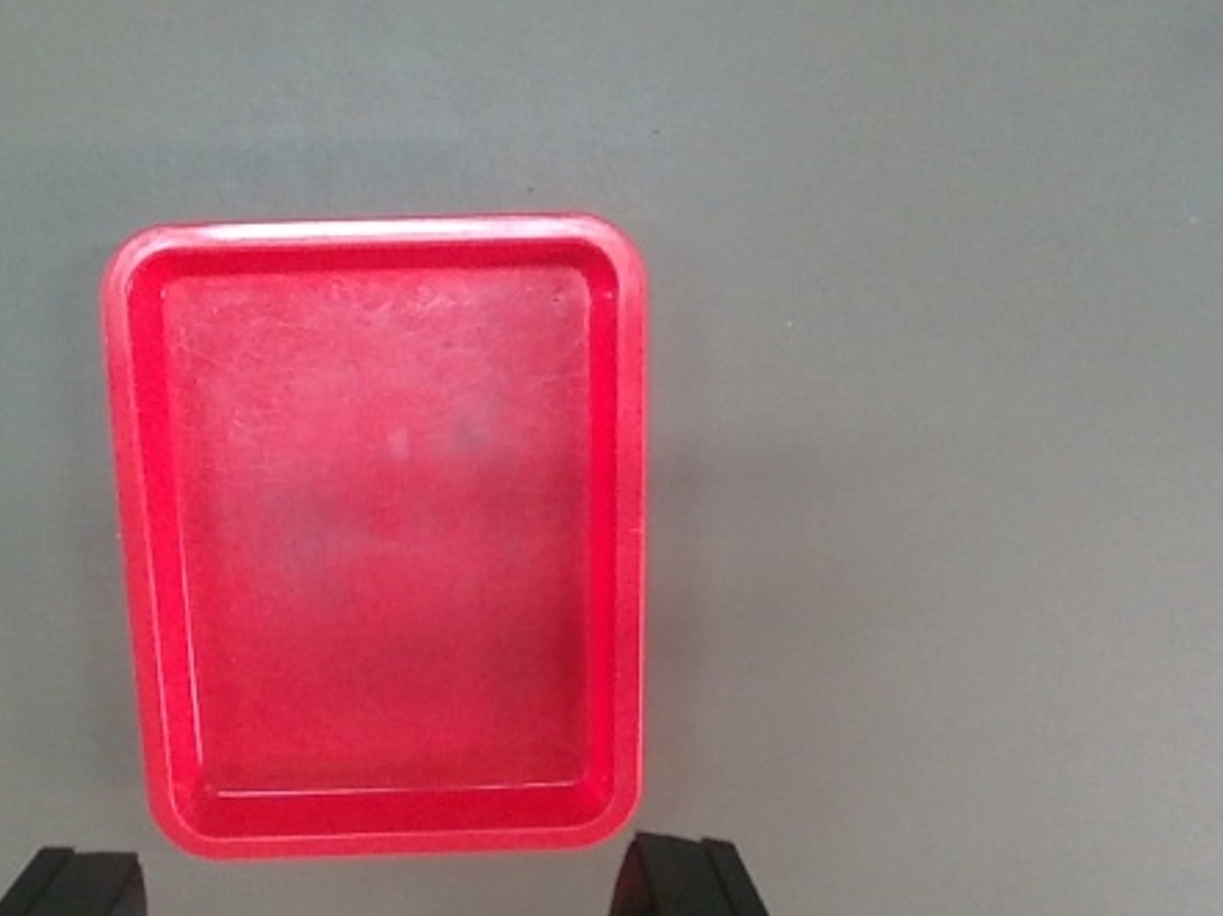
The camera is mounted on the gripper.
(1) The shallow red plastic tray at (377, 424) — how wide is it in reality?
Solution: I'd say 26 cm.
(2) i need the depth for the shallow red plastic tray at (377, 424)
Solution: About 56 cm.
